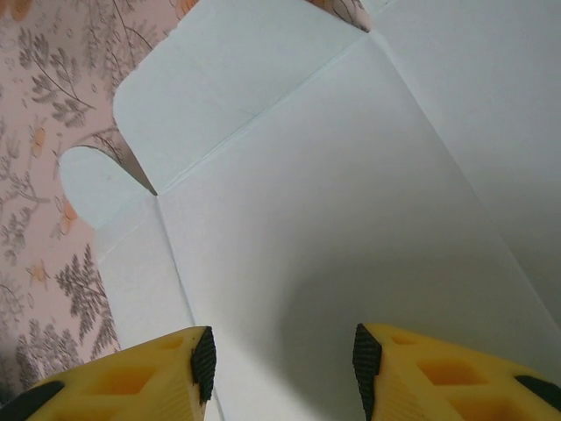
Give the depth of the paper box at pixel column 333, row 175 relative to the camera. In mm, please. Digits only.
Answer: 105
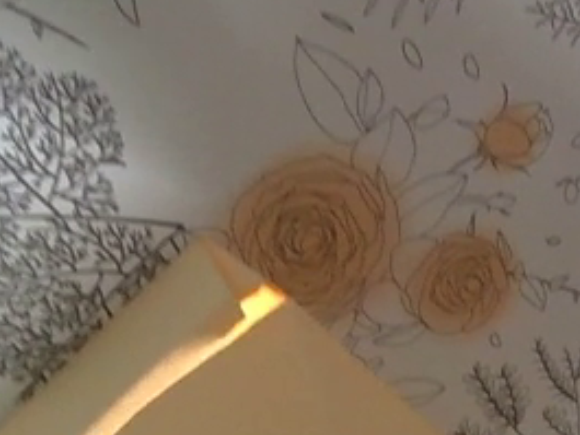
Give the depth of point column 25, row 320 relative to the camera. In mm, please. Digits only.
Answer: 181
